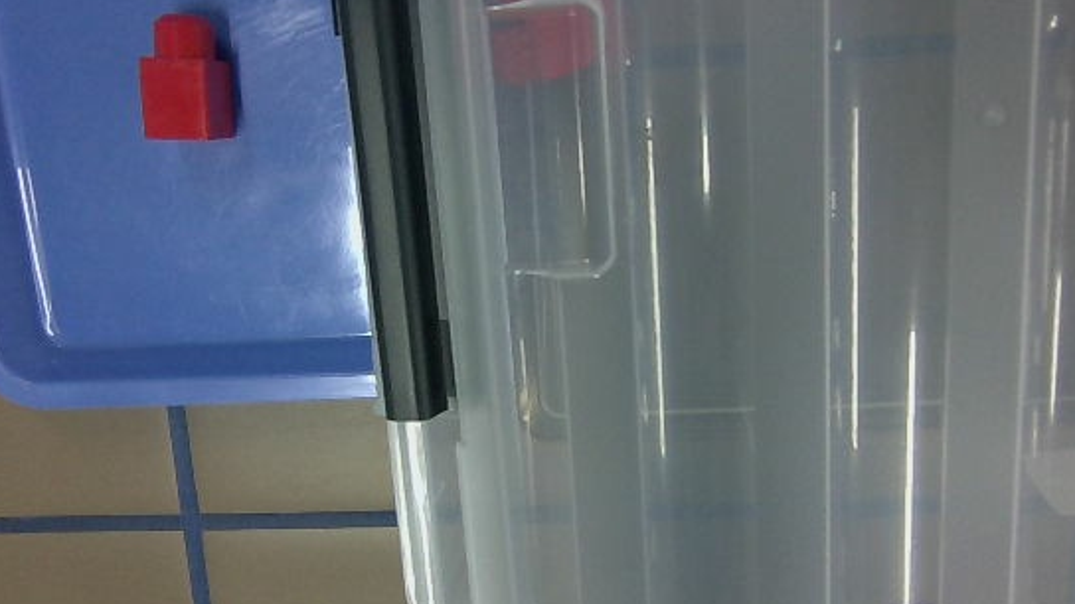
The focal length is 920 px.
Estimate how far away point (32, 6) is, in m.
0.448
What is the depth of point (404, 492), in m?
0.312
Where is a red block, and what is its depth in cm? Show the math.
Position in the image: (184, 83)
Edges: (187, 14), (187, 139)
Size in the image = 139 - 14 = 125 px
Physical size ~ 5.9 cm
Distance = focal length * physical size / size in the image = 920 * 5.9 / 125 = 43.4 cm
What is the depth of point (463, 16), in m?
0.282
